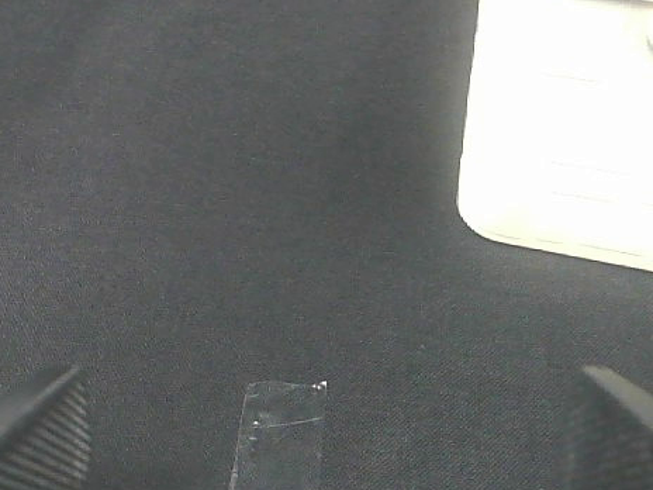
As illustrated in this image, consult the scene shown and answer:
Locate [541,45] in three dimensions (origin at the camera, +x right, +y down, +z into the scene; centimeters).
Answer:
(9.9, -9.2, 32.4)

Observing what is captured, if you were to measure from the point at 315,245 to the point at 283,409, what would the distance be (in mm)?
115

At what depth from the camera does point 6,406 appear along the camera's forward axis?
0.100 m

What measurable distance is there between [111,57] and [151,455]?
347 millimetres

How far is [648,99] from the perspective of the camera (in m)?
0.329

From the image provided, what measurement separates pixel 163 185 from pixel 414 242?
0.176 metres

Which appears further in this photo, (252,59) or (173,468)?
(252,59)

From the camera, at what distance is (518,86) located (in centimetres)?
34.7

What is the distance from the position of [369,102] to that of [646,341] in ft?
0.856

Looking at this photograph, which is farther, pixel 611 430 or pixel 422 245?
pixel 422 245

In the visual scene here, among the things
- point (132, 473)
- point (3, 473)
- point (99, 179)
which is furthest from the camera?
point (99, 179)

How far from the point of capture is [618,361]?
1.308ft

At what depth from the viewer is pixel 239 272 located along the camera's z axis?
43.8 centimetres

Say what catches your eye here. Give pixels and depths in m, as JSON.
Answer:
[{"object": "white bin", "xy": [622, 133], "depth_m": 0.350}]

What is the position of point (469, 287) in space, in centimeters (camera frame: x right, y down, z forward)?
(8.7, 2.6, 43.0)

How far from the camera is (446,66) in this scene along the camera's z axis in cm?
57.0

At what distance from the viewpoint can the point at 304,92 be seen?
54.9 centimetres

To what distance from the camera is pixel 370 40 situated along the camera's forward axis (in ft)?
1.945
